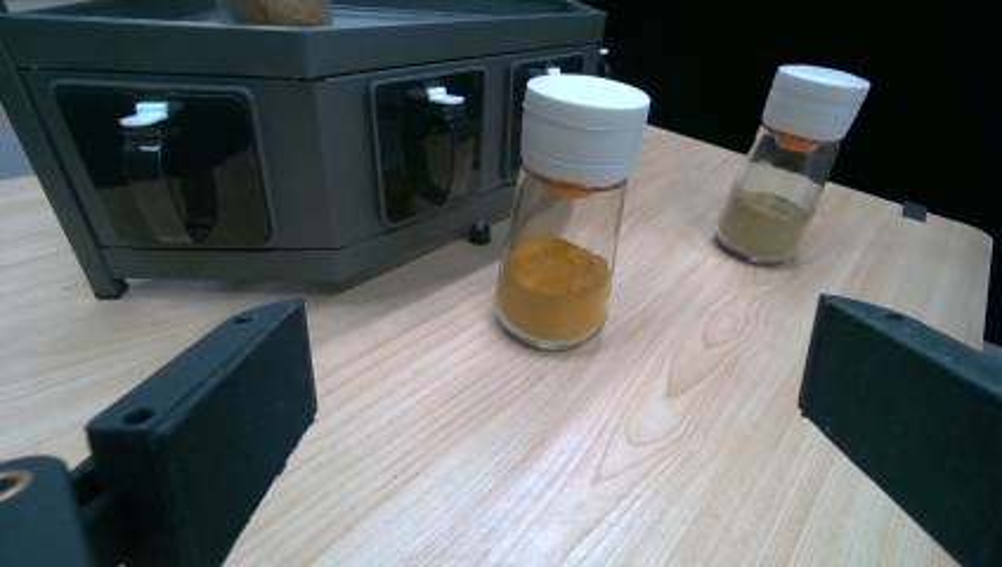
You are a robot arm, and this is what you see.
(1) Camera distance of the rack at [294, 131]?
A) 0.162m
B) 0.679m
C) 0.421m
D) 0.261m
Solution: D) 0.261m
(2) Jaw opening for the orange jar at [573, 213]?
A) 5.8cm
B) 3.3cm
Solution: A) 5.8cm
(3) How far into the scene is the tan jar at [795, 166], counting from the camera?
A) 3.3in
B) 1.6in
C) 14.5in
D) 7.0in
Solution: C) 14.5in
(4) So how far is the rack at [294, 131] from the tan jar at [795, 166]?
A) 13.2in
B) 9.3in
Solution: A) 13.2in
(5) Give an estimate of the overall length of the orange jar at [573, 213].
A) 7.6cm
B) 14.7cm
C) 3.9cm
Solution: B) 14.7cm
